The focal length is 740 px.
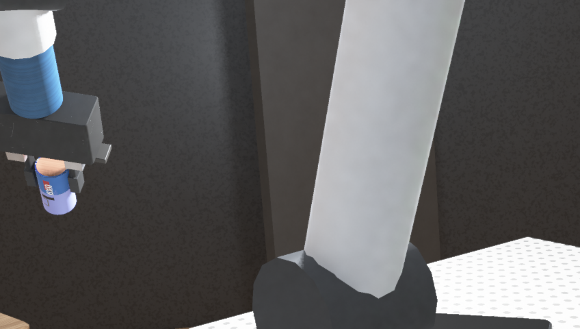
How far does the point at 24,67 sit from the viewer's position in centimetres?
60.1

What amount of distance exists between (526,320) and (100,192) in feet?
7.454

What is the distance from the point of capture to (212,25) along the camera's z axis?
9.079ft

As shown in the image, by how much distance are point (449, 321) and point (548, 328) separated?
10.1 cm

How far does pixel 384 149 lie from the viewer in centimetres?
35.0

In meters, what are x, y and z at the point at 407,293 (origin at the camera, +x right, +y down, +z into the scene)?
(0.063, 0.069, 0.400)

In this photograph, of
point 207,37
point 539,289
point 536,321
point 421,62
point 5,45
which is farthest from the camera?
point 207,37

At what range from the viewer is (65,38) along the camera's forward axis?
2.754 meters

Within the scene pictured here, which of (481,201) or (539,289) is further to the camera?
(481,201)

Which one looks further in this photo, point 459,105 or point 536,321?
point 459,105

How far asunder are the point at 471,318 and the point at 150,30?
219.0cm

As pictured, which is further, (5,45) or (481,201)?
(481,201)

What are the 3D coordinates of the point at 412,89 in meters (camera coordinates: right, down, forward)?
(0.056, -0.034, 0.340)

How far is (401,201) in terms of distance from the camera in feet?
1.199

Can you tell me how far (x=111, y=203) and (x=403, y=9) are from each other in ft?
8.632

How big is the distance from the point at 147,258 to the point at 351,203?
2600 millimetres

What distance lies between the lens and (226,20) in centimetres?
276.7

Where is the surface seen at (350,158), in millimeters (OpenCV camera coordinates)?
(29, -3, 357)

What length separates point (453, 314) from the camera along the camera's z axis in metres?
0.818

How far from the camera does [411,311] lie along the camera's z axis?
400 millimetres

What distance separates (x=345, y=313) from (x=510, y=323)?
46.2 cm

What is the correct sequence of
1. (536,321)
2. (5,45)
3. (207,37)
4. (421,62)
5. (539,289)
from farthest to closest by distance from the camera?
(207,37) → (539,289) → (536,321) → (5,45) → (421,62)

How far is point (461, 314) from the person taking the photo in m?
0.814
